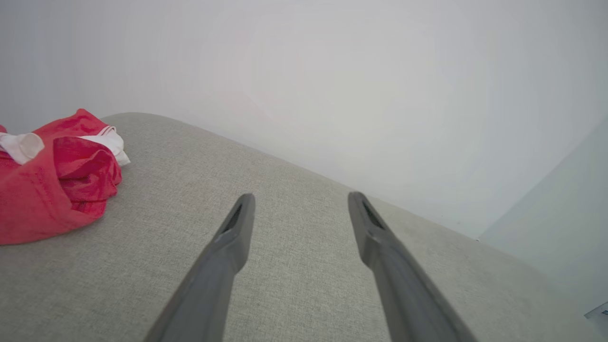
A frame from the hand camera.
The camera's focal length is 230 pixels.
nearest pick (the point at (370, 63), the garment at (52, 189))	the garment at (52, 189)
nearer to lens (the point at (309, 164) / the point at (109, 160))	the point at (109, 160)
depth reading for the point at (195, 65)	523 mm
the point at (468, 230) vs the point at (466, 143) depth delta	151 mm
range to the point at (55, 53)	522 mm
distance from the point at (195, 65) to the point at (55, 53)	360 mm
